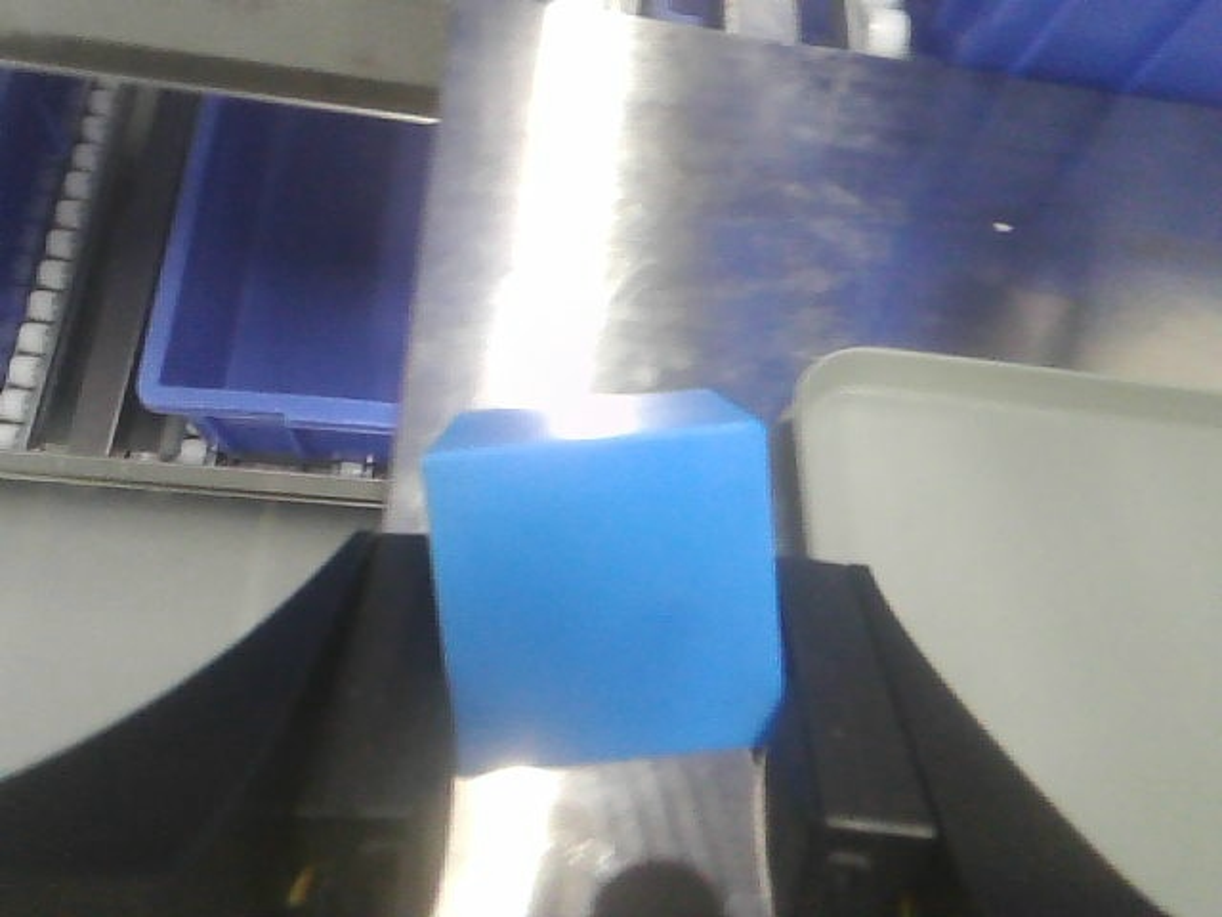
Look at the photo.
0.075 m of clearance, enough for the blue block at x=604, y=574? yes
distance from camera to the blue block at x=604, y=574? ~0.093 m
